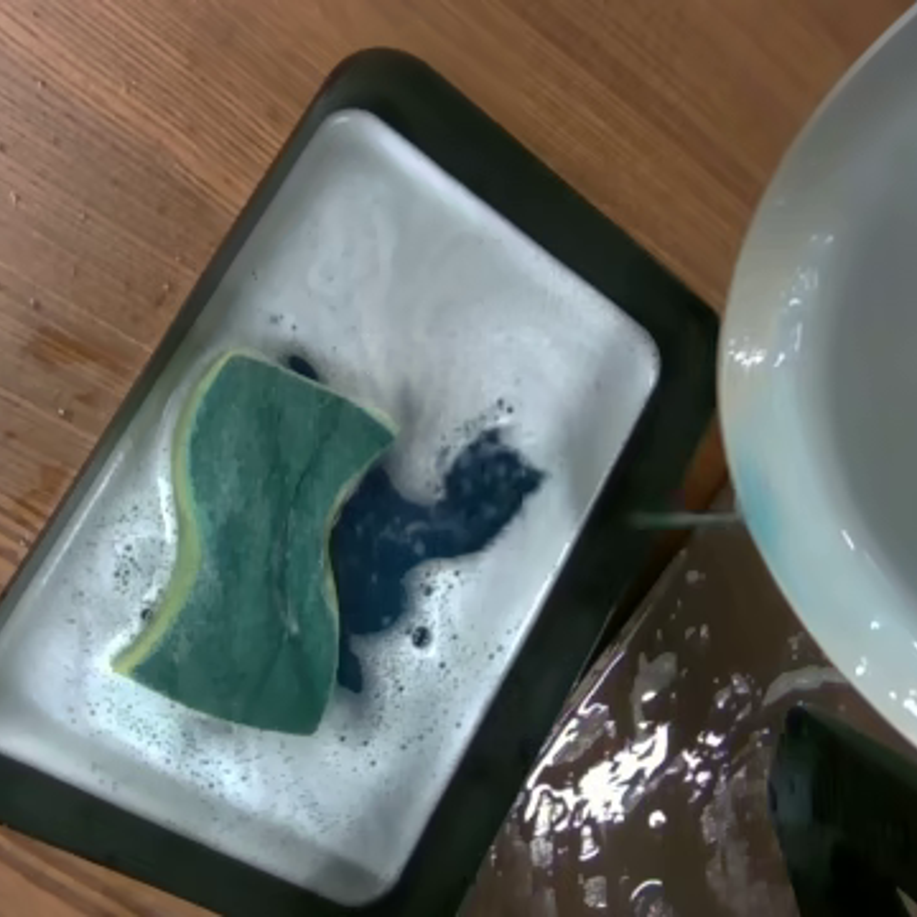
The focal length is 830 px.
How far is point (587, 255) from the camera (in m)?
0.341
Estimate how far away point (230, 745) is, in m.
0.294
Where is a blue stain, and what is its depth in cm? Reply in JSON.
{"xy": [396, 533], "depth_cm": 31.4}
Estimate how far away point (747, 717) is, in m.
0.372
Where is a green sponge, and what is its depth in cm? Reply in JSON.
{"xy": [276, 444], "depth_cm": 26.8}
